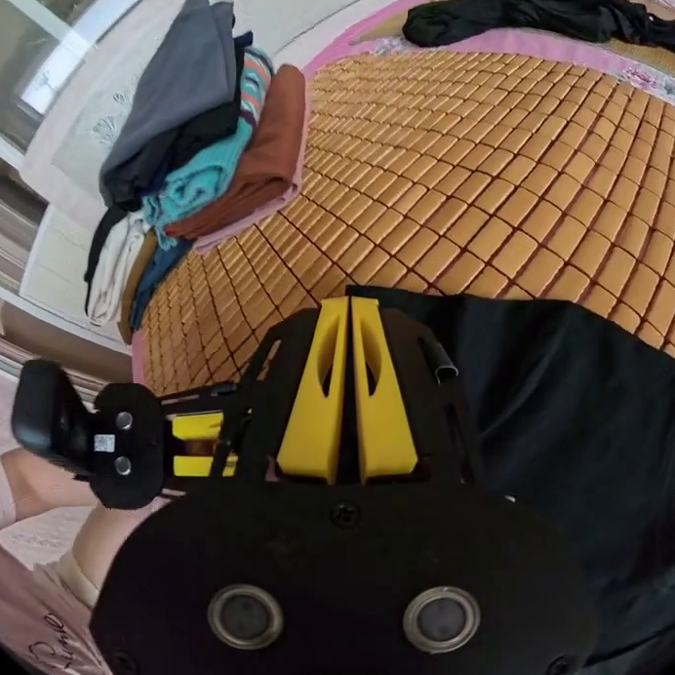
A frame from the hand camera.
The segment joining the surface at (240,113) and the surface at (274,447) has a length of 0.40 meters.
In the comparison between the surface at (481,400) and the surface at (264,201), the closer to the camera is the surface at (481,400).
Out of the surface at (390,432) and the surface at (240,113), closest to the camera is the surface at (390,432).
Along the camera's viewing axis, the surface at (430,457) is 0.06 meters out.
